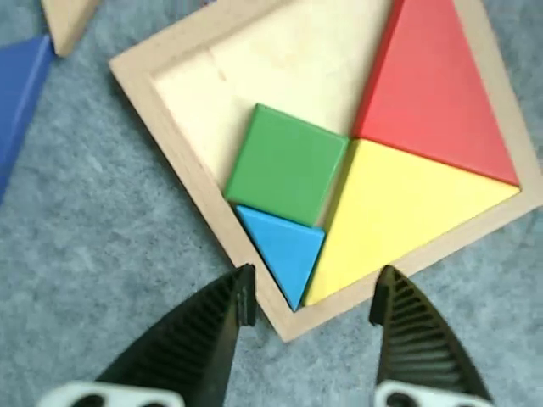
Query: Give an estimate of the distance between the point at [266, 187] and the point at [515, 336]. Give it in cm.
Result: roughly 13.4 cm
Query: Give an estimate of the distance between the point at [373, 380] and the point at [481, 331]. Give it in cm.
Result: roughly 5.3 cm
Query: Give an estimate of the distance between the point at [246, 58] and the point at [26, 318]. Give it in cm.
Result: roughly 12.9 cm
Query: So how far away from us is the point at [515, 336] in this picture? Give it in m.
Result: roughly 0.173 m
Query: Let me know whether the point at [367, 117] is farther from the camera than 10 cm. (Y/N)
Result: Y
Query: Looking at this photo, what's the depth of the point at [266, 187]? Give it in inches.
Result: roughly 5.3 in
